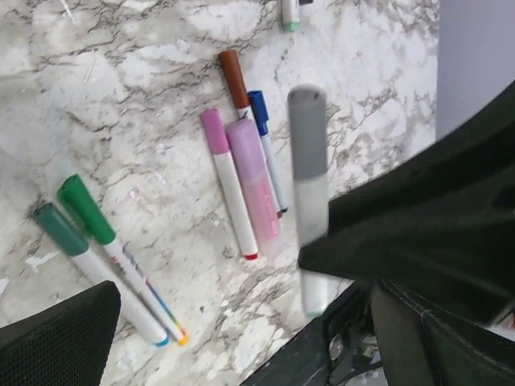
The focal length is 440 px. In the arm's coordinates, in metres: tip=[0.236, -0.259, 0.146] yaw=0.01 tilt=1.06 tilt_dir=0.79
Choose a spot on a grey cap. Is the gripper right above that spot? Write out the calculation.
Grey cap: pixel (307, 99)
Spot straight below the gripper: (58, 239)
Offset right in the image ≈ 0.009 m
Offset up in the image ≈ 0.062 m
Image right, in the arm's axes = (cos(yaw), sin(yaw)) = (cos(0.01), sin(0.01)) = (1.000, 0.010)
Image up, in the arm's axes = (-sin(yaw), cos(yaw)) = (-0.010, 1.000)
Move = offset right × image right + offset up × image up = 0.009 × (1.000, 0.010) + 0.062 × (-0.010, 1.000) = (0.008, 0.062) m
Goal = tip + move = (0.236, -0.259) + (0.008, 0.062) = (0.244, -0.197) m
Distance to move = √(0.008² + 0.062²) = 0.063 m
Lined up (within 0.02 m)? 0.063 ≥ 0.02, so no
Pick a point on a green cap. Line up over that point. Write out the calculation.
Green cap: pixel (74, 195)
Spot straight below the gripper: (58, 239)
Offset right in the image ≈ 0.010 m
Offset up in the image ≈ 0.023 m
Image right, in the arm's axes = (cos(yaw), sin(yaw)) = (cos(0.01), sin(0.01)) = (1.000, 0.010)
Image up, in the arm's axes = (-sin(yaw), cos(yaw)) = (-0.010, 1.000)
Move = offset right × image right + offset up × image up = 0.010 × (1.000, 0.010) + 0.023 × (-0.010, 1.000) = (0.010, 0.023) m
Goal = tip + move = (0.236, -0.259) + (0.010, 0.023) = (0.246, -0.236) m
Distance to move = √(0.010² + 0.023²) = 0.025 m
Lined up already (within 0.02 m)? 0.025 ≥ 0.02, so no
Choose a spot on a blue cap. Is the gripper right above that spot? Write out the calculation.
Blue cap: pixel (257, 101)
Spot straight below the gripper: (58, 239)
Offset right in the image ≈ 0.156 m
Offset up in the image ≈ 0.078 m
Image right, in the arm's axes = (cos(yaw), sin(yaw)) = (cos(0.01), sin(0.01)) = (1.000, 0.010)
Image up, in the arm's axes = (-sin(yaw), cos(yaw)) = (-0.010, 1.000)
Move = offset right × image right + offset up × image up = 0.156 × (1.000, 0.010) + 0.078 × (-0.010, 1.000) = (0.155, 0.080) m
Goal = tip + move = (0.236, -0.259) + (0.155, 0.080) = (0.391, -0.179) m
Distance to move = √(0.155² + 0.080²) = 0.174 m
Lined up (within 0.02 m)? 0.174 ≥ 0.02, so no
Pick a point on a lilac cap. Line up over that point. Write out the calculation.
Lilac cap: pixel (213, 126)
Spot straight below the gripper: (58, 239)
Offset right in the image ≈ 0.115 m
Offset up in the image ≈ 0.059 m
Image right, in the arm's axes = (cos(yaw), sin(yaw)) = (cos(0.01), sin(0.01)) = (1.000, 0.010)
Image up, in the arm's axes = (-sin(yaw), cos(yaw)) = (-0.010, 1.000)
Move = offset right × image right + offset up × image up = 0.115 × (1.000, 0.010) + 0.059 × (-0.010, 1.000) = (0.114, 0.060) m
Goal = tip + move = (0.236, -0.259) + (0.114, 0.060) = (0.350, -0.199) m
Distance to move = √(0.114² + 0.060²) = 0.129 m
Lined up already (within 0.02 m)? 0.129 ≥ 0.02, so no
